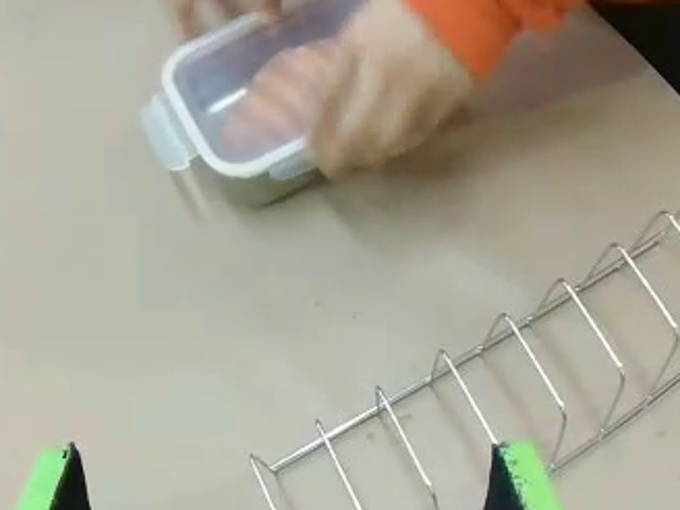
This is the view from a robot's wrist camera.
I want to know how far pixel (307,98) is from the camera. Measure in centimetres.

Around 51.1 cm.

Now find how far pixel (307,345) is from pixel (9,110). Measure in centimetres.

Around 37.4 cm.

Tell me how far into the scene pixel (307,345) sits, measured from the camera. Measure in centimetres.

Around 47.3 cm.

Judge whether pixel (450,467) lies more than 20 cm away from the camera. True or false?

True.

